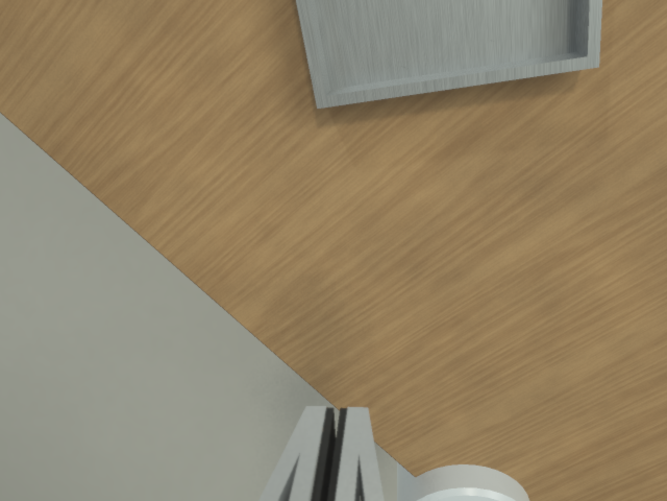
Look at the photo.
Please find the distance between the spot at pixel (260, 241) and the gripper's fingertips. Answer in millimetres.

Looks like 180 mm.

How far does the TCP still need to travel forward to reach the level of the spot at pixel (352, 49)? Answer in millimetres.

About 161 mm along the axis.

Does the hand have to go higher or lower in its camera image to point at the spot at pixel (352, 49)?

Up, toward the spot at pixel (352, 49).

